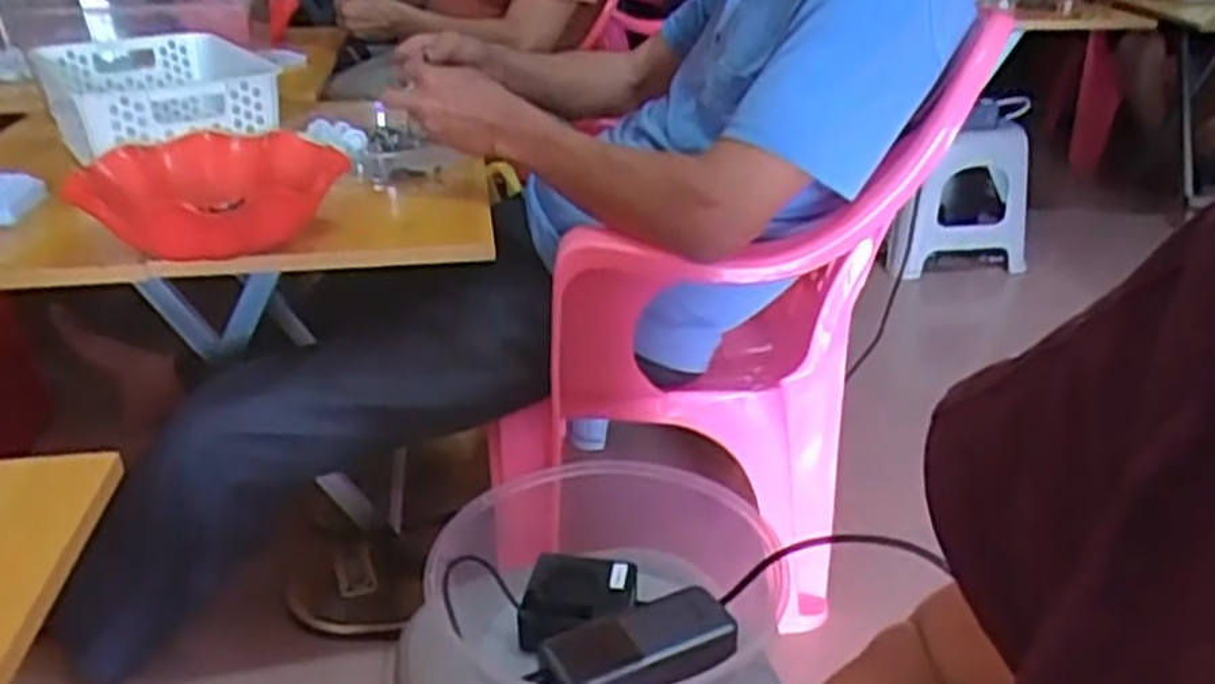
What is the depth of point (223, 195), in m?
0.86
